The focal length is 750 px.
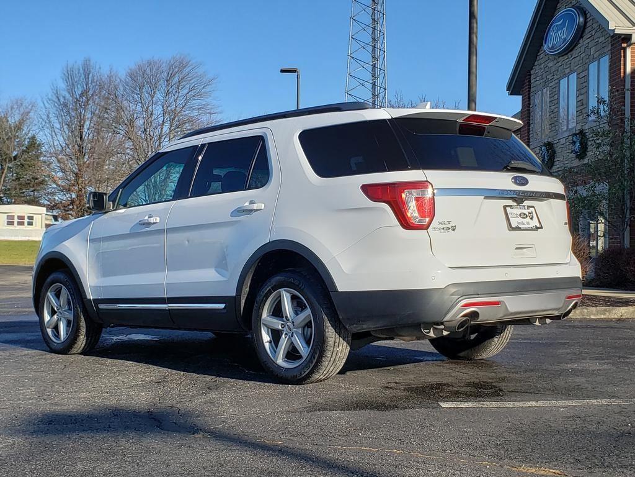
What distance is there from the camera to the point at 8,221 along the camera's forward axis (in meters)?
68.5

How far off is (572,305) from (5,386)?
4.21m

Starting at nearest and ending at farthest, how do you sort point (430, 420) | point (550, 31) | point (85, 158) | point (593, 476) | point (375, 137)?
1. point (593, 476)
2. point (430, 420)
3. point (375, 137)
4. point (550, 31)
5. point (85, 158)

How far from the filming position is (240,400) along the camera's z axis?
4898 mm

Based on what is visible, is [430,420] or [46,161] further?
[46,161]

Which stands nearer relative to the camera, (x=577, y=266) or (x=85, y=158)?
(x=577, y=266)

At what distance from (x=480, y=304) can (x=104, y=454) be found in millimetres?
2508

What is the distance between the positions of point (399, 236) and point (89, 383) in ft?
8.63

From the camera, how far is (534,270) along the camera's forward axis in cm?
524

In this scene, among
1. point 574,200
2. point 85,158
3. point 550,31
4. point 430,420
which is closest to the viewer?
point 430,420

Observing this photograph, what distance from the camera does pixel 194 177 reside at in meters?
6.29

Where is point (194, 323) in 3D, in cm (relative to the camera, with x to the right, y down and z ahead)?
(-99, 68, 602)

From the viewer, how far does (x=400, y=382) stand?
5488 mm

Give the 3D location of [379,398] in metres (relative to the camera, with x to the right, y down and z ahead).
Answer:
(0.40, 1.05, 4.90)

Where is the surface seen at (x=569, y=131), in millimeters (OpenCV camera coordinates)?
(6824, -2879, 20250)

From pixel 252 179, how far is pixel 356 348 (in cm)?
152

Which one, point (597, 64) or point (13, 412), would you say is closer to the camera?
point (13, 412)

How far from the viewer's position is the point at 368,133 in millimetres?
5223

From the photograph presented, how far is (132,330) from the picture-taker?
9.30 meters

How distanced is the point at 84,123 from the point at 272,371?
174 ft

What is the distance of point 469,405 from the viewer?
465cm

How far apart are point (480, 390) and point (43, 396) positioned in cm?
301

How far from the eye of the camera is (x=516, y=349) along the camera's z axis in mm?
7297
